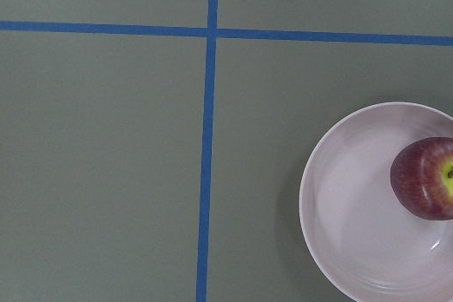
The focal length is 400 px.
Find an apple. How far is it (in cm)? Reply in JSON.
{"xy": [438, 180], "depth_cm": 34.5}
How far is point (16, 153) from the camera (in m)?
0.409
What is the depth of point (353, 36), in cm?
43.5
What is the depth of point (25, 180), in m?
0.407
